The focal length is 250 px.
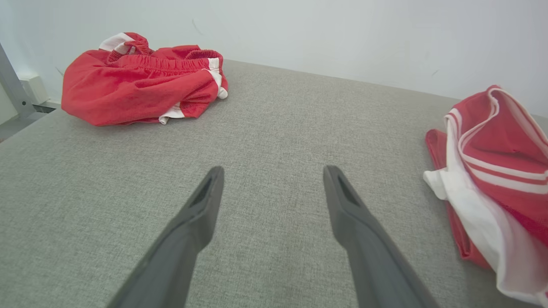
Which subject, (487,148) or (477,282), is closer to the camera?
(477,282)

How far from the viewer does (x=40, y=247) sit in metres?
0.157

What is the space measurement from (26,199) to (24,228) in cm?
3.0

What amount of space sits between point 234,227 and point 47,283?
0.125 metres

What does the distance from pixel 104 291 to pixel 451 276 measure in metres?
0.231

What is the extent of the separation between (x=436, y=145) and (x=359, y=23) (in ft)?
1.295

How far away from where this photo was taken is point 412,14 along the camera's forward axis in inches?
20.39

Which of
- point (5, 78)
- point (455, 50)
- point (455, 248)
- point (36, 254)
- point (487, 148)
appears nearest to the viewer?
point (36, 254)

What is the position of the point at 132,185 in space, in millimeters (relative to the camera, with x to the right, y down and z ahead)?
(-118, 26, 198)

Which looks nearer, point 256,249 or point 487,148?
point 256,249

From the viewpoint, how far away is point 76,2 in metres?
0.596

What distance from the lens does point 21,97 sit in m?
0.663

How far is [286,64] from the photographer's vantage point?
1.996 feet

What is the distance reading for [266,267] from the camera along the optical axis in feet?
0.526

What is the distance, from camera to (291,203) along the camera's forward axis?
0.647 ft

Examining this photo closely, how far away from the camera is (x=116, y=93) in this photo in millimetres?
222

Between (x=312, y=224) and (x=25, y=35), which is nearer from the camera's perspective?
(x=312, y=224)

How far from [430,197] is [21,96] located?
0.993 metres

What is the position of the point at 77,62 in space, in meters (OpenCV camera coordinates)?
(-0.245, -0.115, 0.297)

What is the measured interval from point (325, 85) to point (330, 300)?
1.042 feet

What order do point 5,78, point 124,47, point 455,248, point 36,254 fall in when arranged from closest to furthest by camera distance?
point 36,254, point 455,248, point 124,47, point 5,78

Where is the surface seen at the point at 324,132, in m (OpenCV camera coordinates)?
(0.055, -0.023, 0.270)

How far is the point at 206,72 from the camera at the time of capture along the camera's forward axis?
28.0 cm
